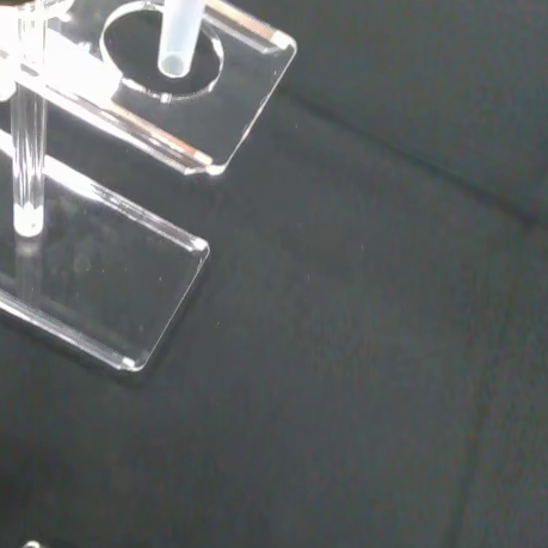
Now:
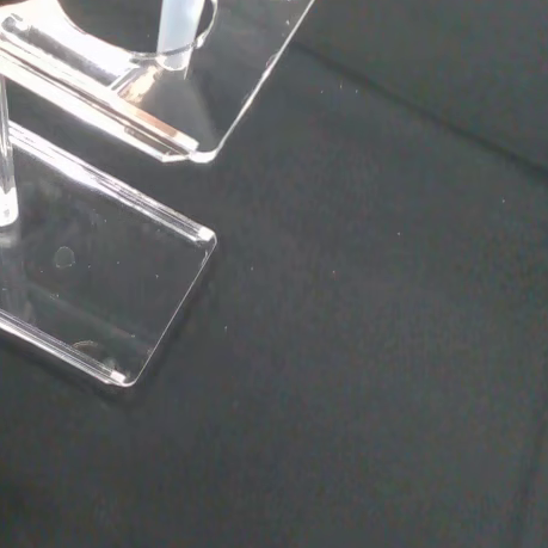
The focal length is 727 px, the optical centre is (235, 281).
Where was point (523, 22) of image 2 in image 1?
[467, 69]
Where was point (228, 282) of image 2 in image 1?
[219, 285]
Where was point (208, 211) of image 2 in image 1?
[201, 225]
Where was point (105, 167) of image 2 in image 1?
[115, 188]
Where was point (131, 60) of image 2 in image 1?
[160, 97]
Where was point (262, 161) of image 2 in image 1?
[246, 185]
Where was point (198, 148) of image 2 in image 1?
[213, 163]
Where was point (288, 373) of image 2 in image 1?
[271, 361]
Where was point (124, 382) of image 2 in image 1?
[134, 367]
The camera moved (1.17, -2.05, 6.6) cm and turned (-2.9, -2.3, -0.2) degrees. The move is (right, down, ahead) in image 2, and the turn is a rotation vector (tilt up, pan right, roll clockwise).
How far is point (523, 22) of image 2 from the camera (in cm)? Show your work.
Match in image 1: (467, 69)
Lens distortion: small
With the camera's turn undone = (467, 69) rotated by (2.9, 2.3, 0.2) degrees = (505, 26)
Disparity in x = 505 - 523 = -18 px
Pixels from centre = 505 - 235 = 270 px
Depth = (focal length * move right - pixels from centre * move ahead) / disparity = (727 * 1.17 - 270 * 6.6) / (-18) = (850.59 - 1782) / (-18) = -931.41 / (-18) = 51.7 cm
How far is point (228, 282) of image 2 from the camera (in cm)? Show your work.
Match in image 1: (219, 285)
Lens distortion: small
With the camera's turn undone = (219, 285) rotated by (2.9, 2.3, 0.2) degrees = (248, 248)
Disparity in y = 248 - 282 = -34 px
Pixels from centre = 248 - 281 = -33 px
Depth = (focal length * move down - pixels from centre * move ahead) / disparity = (727 * (-2.05) - (-33) * 6.6) / (-34) = (-1490.35 - (-217.8)) / (-34) = -1272.55 / (-34) = 37.4 cm
